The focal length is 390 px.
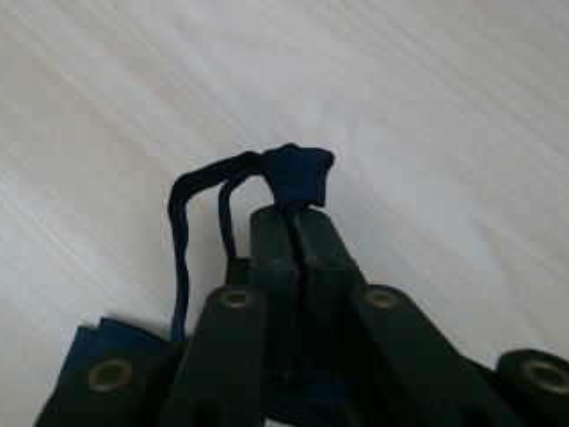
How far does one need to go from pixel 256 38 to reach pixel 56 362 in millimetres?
158

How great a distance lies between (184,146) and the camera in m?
0.160

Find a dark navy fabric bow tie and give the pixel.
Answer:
(294, 175)

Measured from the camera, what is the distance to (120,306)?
0.146 metres

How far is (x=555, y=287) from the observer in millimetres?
170

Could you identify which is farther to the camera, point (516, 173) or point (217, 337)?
point (516, 173)

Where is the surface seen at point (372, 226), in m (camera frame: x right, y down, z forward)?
(0.036, 0.006, 0.164)

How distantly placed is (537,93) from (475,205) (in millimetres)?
62

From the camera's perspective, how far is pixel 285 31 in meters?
0.173

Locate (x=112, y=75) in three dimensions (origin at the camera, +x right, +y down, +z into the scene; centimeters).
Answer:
(-7.4, -6.0, 16.1)

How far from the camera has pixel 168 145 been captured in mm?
159

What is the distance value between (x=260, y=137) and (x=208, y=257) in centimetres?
5.5

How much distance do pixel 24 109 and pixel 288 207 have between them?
0.127 m

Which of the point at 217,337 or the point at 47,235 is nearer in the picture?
the point at 217,337

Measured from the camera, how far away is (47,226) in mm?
148

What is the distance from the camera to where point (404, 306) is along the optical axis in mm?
73

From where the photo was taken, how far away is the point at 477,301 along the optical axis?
6.49 inches

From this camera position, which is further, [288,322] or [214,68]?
[214,68]
